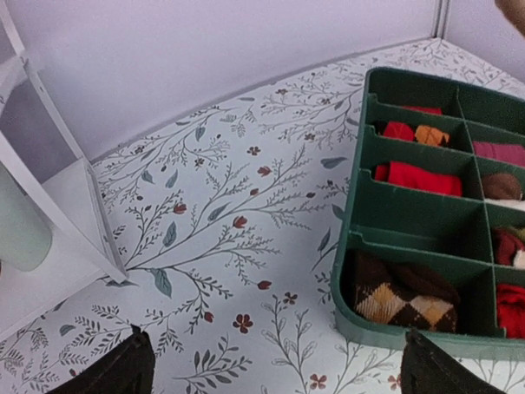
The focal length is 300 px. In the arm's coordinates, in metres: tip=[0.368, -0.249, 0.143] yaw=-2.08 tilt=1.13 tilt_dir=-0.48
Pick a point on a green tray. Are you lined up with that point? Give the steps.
Green tray: pixel (396, 223)
Where the gripper would land if it went straight down: (289, 383)
Offset right in the picture: about 0.103 m
Offset up in the picture: about 0.131 m
Picture right, in the arm's axes = (cos(yaw), sin(yaw)) = (cos(-2.08), sin(-2.08)) = (-0.487, -0.873)
Picture up, in the arm's axes = (-sin(yaw), cos(yaw)) = (0.873, -0.487)
Move = offset right * picture right + offset up * picture up = 0.103 * (-0.487, -0.873) + 0.131 * (0.873, -0.487) = (0.064, -0.154) m
New position = tip + move = (0.368, -0.249) + (0.064, -0.154) = (0.432, -0.403) m
Distance to move = sqrt(0.064^2 + (-0.154)^2) = 0.167 m
Lined up (within 0.02 m)? 0.167 >= 0.02, so no
